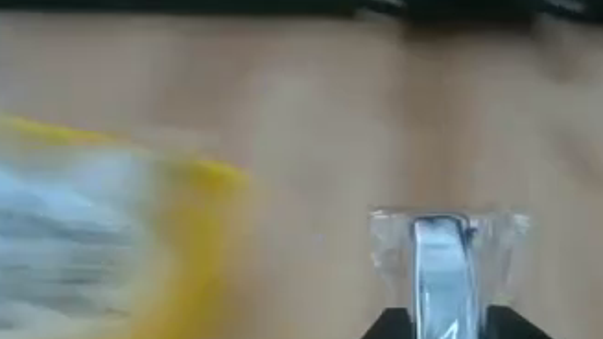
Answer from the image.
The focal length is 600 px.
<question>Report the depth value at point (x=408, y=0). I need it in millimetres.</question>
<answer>379 mm</answer>
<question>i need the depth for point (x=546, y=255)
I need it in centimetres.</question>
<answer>24.5 cm</answer>
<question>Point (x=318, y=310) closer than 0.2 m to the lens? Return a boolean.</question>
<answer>false</answer>
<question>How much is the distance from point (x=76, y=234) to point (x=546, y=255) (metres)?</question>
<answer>0.182 m</answer>
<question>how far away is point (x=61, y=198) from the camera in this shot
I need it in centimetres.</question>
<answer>19.6 cm</answer>
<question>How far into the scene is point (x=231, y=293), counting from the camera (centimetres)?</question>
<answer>25.2 cm</answer>
